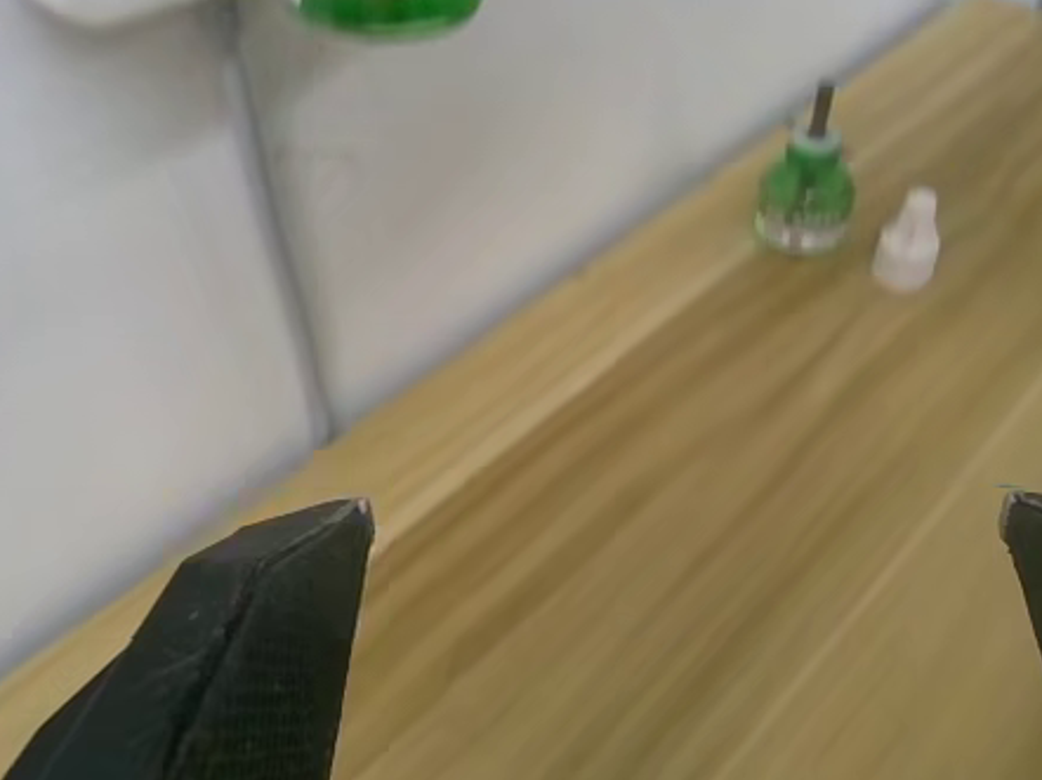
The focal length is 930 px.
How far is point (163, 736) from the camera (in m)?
0.060
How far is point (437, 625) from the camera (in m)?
0.308
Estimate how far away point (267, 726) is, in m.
0.071
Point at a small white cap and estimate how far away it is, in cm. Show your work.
Pixel: (906, 239)
Opposite edges: (896, 293), (923, 186)
Apparent size = sqrt((923 - 896)^2 + (293 - 186)^2) = 110 px
Actual size ≈ 4.8 cm
Distance = focal length * actual size / apparent size = 930 * 4.8 / 110 = 40.6 cm
